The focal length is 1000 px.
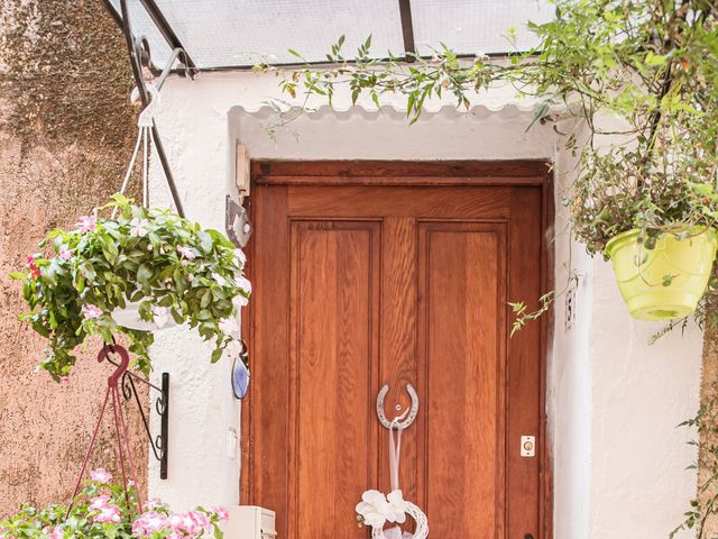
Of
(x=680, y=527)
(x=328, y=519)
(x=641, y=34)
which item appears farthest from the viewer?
(x=328, y=519)

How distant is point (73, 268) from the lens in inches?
91.6

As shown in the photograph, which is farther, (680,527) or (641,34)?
(680,527)

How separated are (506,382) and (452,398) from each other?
198 millimetres

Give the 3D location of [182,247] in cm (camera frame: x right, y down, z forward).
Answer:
(-42, -5, 238)

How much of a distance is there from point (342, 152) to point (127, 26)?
1125 mm

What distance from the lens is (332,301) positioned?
141 inches

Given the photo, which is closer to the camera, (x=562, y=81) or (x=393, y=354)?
(x=562, y=81)

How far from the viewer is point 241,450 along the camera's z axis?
11.5 feet

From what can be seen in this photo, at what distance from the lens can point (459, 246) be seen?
3.57m

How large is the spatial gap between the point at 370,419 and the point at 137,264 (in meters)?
1.42

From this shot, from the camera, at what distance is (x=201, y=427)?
3.14 m

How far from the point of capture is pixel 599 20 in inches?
93.9

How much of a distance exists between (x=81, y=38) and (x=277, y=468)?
1.64 meters

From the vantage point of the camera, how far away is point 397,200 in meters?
3.59

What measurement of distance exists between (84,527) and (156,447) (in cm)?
62

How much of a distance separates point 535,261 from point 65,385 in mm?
1671

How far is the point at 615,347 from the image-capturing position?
302 cm

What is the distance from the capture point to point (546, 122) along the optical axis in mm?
3420

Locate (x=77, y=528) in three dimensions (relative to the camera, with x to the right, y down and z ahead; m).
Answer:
(-0.70, 0.65, 2.50)

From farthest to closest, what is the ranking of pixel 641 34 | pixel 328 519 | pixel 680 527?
pixel 328 519
pixel 680 527
pixel 641 34

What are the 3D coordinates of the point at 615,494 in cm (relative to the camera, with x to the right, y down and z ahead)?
(77, 67, 299)

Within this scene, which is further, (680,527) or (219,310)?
(680,527)
